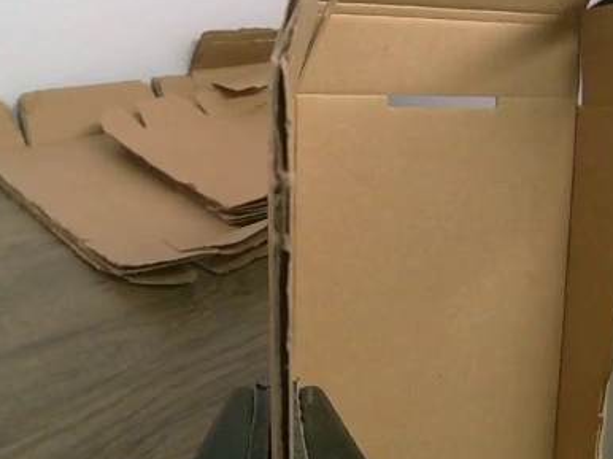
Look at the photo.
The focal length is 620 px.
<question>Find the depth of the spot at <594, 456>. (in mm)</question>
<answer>Its depth is about 268 mm.</answer>
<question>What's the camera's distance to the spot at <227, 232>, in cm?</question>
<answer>Depth: 51.9 cm.</answer>
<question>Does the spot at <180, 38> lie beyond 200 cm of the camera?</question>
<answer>no</answer>
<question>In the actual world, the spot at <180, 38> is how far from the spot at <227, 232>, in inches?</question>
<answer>About 14.1 in apart.</answer>
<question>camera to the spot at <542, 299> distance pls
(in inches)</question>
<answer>10.9 in or so.</answer>
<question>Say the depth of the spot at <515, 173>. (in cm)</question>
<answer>Close to 26.4 cm.</answer>
